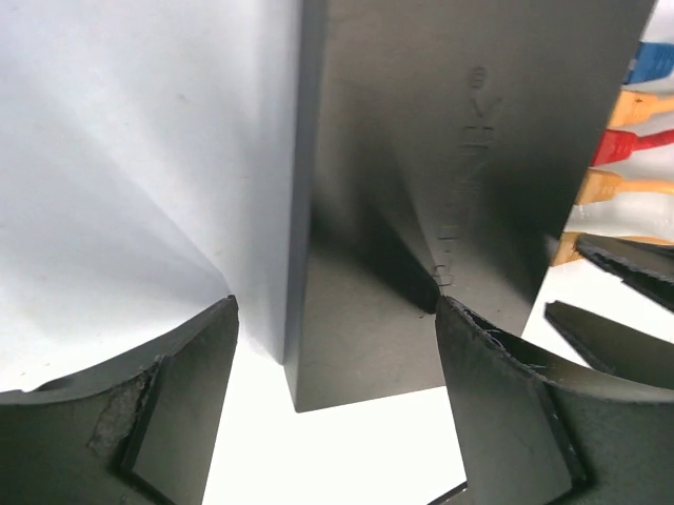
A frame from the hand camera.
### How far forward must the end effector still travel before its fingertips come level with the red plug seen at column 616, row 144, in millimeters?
47 mm

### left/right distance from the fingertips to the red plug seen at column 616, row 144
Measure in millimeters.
right 105 mm

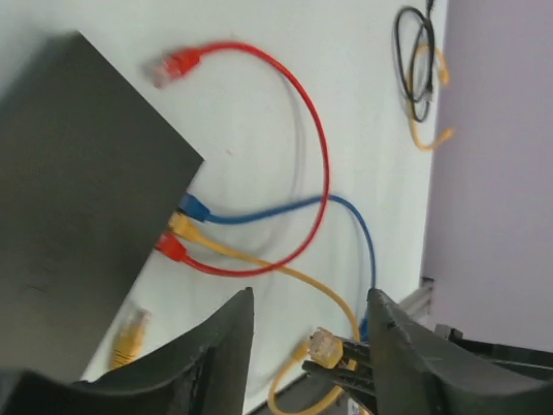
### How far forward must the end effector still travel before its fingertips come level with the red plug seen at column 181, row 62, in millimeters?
172 mm

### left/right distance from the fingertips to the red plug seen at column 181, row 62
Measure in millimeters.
left 82 mm

